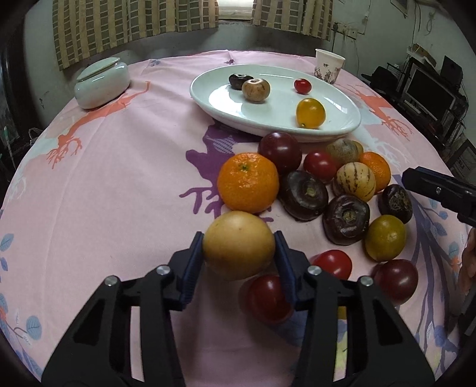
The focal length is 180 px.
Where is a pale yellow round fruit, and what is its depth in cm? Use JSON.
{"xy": [238, 242], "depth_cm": 9.8}
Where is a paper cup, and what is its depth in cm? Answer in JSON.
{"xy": [329, 65], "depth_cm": 29.4}
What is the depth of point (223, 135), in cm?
19.6
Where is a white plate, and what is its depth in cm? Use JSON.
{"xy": [210, 89], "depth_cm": 25.4}
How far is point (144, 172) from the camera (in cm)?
16.4
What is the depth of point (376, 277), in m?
0.096
